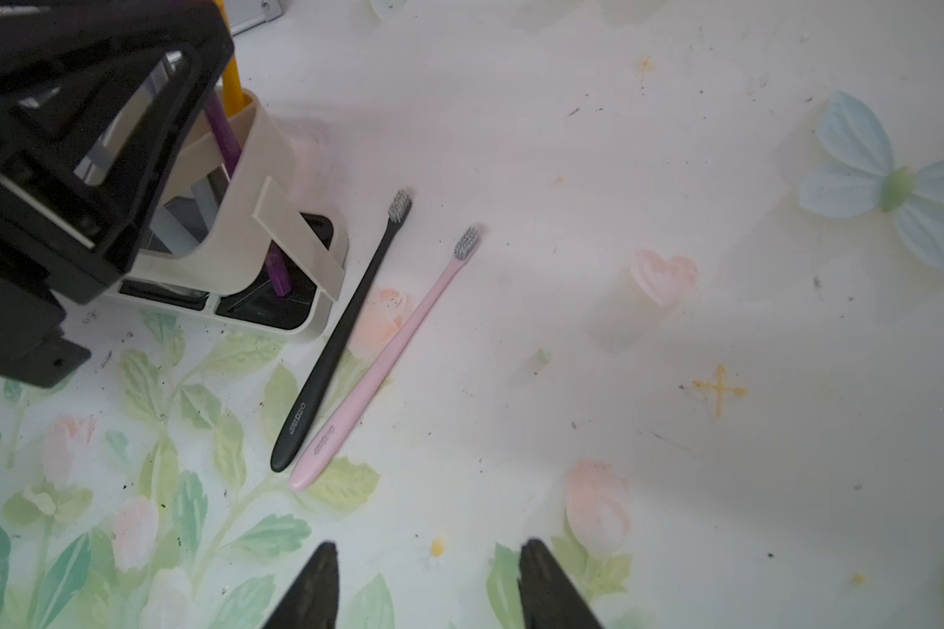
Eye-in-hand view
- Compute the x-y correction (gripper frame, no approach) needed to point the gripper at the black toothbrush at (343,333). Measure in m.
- 0.06m left / 0.04m down
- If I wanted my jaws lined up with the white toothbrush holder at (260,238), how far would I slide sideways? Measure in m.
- 0.08m left
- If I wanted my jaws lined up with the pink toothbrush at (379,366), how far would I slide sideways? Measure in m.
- 0.03m left
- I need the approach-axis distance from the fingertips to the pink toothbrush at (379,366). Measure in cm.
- 15cm
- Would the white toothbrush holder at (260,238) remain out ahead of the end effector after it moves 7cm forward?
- Yes
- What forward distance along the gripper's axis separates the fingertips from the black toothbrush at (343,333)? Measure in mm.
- 171mm
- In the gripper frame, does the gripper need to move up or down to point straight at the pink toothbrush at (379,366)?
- Down
